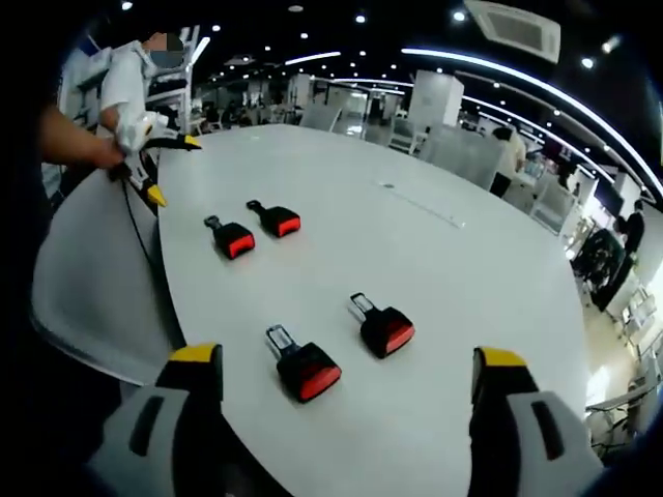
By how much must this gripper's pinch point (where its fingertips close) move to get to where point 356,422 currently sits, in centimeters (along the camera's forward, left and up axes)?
(3.3, -1.3, -9.5)

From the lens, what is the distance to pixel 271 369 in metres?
0.19

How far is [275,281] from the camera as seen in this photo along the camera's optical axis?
0.28 metres

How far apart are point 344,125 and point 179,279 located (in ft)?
19.98

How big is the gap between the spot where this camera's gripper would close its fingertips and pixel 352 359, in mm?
102

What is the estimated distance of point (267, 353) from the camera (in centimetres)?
20.5

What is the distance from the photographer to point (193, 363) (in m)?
0.08

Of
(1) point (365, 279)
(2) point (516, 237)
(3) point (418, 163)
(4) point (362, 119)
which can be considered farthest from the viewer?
(4) point (362, 119)

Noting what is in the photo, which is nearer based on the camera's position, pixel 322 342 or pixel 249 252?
pixel 322 342

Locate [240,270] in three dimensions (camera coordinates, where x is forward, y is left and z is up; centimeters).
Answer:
(29.1, 14.0, -2.4)

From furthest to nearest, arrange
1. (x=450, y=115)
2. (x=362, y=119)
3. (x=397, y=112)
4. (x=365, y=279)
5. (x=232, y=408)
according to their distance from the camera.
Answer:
1. (x=362, y=119)
2. (x=397, y=112)
3. (x=450, y=115)
4. (x=365, y=279)
5. (x=232, y=408)

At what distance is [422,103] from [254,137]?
15.625 ft

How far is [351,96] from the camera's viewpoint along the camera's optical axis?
16.584 ft

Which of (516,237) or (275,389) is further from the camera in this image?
(516,237)

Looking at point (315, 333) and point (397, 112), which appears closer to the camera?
point (315, 333)

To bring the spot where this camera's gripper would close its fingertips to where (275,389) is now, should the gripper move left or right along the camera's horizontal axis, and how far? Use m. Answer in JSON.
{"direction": "left", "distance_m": 0.065}

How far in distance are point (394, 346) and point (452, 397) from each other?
9.5cm

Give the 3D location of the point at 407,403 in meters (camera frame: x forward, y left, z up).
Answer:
(0.176, -0.069, -0.151)

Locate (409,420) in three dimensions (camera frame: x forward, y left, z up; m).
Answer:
(0.161, -0.069, -0.164)

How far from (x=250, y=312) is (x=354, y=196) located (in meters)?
0.39

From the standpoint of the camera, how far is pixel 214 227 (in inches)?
14.11

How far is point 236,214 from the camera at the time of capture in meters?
0.40

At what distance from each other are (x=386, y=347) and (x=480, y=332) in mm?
158

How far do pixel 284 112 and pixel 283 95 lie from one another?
81.1 cm

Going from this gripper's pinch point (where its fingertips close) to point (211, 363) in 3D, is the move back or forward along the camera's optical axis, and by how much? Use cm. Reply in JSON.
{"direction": "back", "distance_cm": 4.5}

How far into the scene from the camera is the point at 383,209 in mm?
494

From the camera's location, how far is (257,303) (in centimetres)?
25.2
